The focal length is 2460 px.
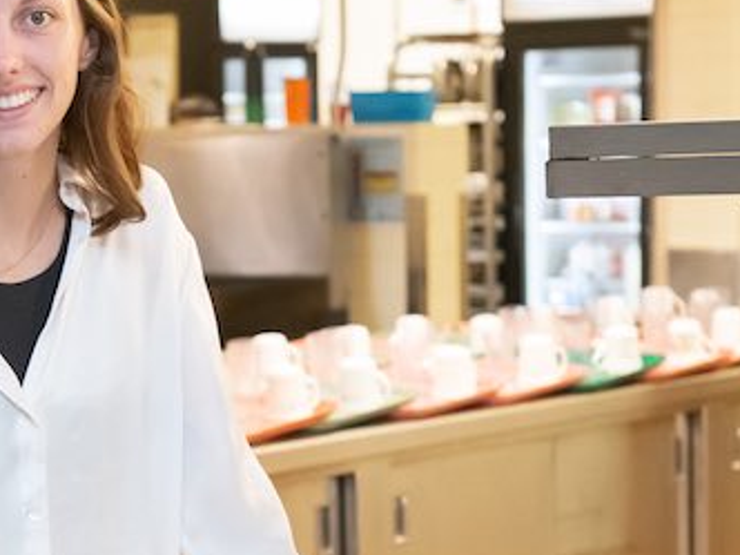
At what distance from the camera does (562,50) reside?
7484 mm

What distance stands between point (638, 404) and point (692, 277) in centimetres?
169

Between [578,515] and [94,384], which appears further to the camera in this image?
[578,515]

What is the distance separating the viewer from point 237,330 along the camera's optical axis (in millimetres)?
6951

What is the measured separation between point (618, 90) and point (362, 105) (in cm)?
109

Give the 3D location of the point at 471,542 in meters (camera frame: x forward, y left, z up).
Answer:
(5.52, -0.23, -0.59)

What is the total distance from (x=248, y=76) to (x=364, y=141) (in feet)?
1.30

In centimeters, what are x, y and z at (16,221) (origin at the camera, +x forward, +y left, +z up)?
(262, 38, 6)

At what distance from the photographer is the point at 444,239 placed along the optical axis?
691cm

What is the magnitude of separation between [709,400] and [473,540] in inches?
39.1

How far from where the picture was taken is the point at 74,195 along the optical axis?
266 centimetres

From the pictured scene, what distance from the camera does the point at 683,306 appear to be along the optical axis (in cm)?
686

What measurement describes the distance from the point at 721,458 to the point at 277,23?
1.72m

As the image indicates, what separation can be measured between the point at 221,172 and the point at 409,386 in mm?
1390

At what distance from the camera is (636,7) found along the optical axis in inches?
300

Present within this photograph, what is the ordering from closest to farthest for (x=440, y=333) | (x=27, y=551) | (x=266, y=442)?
(x=27, y=551) < (x=266, y=442) < (x=440, y=333)

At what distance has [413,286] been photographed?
686 cm

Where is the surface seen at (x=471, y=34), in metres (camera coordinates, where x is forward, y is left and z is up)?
(7.34, -0.30, 0.71)

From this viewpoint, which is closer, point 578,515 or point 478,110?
point 578,515

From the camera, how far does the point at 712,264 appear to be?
7616mm

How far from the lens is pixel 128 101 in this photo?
8.90ft

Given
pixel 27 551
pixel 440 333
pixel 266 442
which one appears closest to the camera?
pixel 27 551

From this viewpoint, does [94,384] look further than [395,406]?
No
